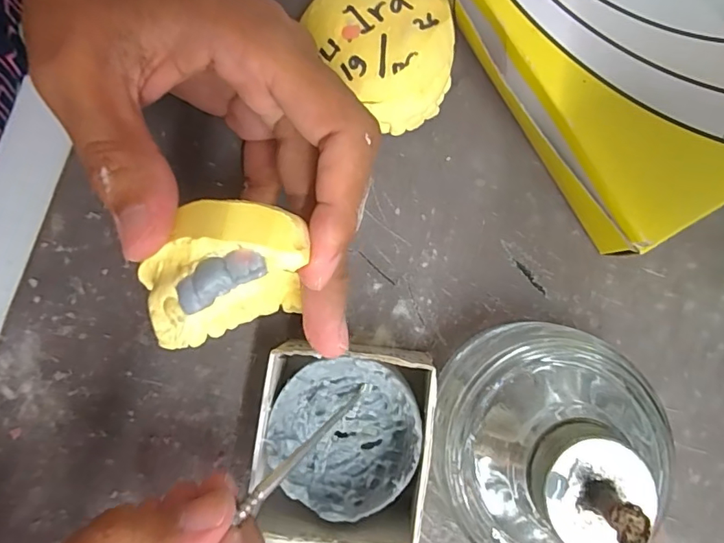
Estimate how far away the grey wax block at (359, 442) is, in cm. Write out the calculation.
Edges: (344, 356), (343, 523)
Actual size ≈ 5.9 cm
Apparent size = √((344 - 343)² + (523 - 356)²) = 167 px
Focal length ≈ 480 px
Distance = focal length × actual size / apparent size = 480 × 5.9 / 167 = 17.0 cm
